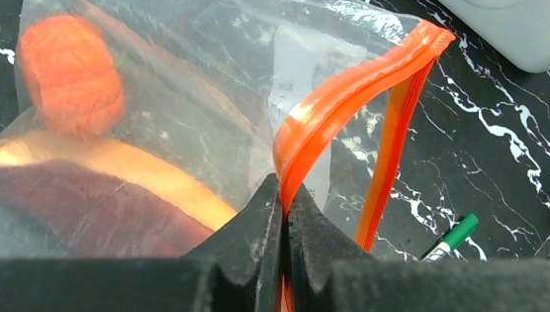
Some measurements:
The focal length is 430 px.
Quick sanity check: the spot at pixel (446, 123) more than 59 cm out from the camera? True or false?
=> false
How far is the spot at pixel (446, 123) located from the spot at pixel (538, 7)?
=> 13.6 cm
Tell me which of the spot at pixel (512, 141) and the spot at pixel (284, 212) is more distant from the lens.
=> the spot at pixel (512, 141)
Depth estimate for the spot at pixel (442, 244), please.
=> 36.5 cm
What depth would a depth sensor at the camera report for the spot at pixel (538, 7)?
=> 38.3 cm
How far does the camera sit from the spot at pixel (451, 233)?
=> 37.1 cm
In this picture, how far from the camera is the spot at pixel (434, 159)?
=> 40.0 cm
